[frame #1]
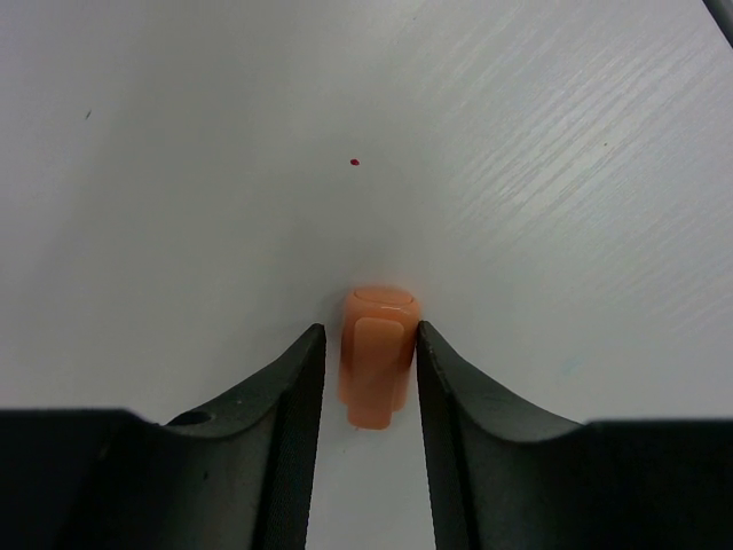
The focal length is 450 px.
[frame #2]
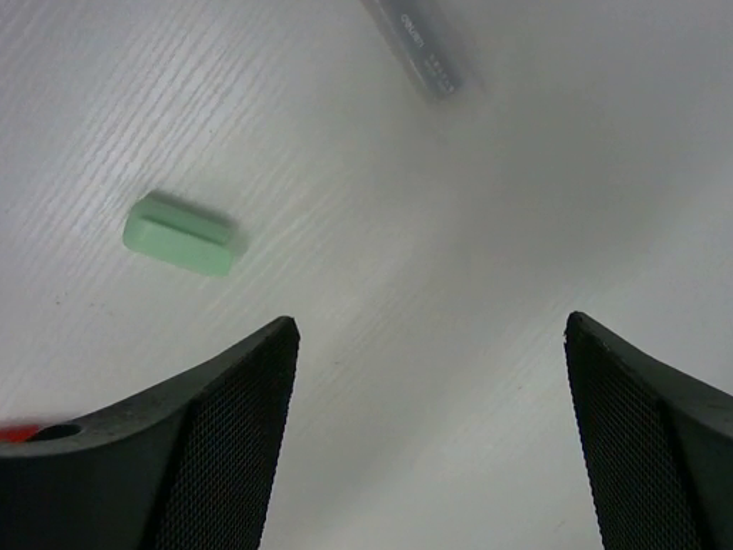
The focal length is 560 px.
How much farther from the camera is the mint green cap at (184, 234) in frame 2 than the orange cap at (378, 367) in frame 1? 3.8 inches
